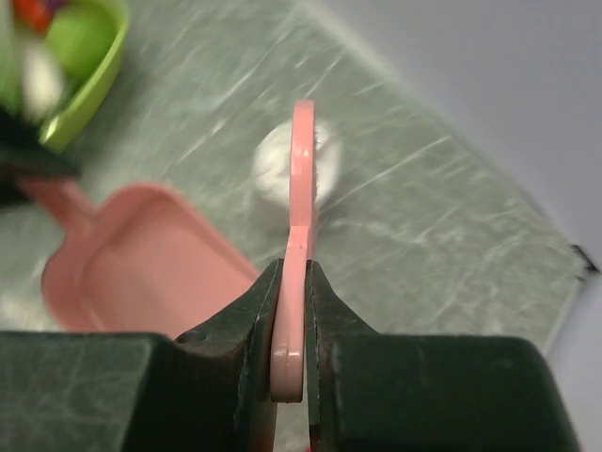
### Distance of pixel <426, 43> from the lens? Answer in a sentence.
The depth is 599 mm.

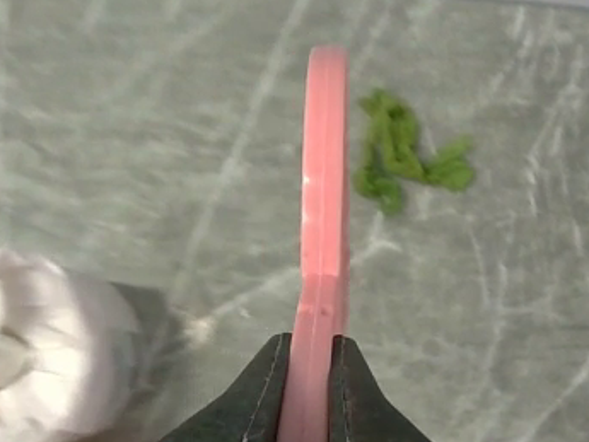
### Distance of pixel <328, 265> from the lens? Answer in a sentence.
The depth is 156 mm.

